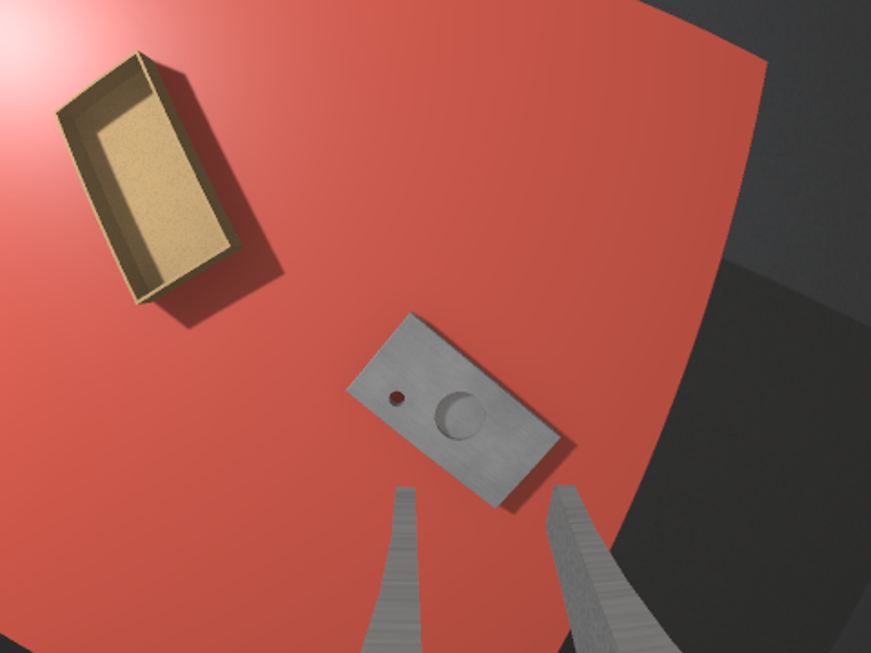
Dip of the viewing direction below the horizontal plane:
84 deg
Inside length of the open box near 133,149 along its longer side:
186 millimetres
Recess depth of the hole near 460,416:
7 millimetres
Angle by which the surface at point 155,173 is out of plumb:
90 deg
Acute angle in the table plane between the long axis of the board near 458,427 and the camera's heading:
48 deg
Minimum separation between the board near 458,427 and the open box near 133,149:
138 millimetres
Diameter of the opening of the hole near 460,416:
40 millimetres
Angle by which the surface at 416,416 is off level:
0 deg
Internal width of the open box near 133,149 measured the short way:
89 millimetres
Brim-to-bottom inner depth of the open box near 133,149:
29 millimetres
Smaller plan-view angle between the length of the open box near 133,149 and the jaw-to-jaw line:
61 deg
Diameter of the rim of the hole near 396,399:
13 millimetres
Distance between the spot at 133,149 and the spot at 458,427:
360 millimetres
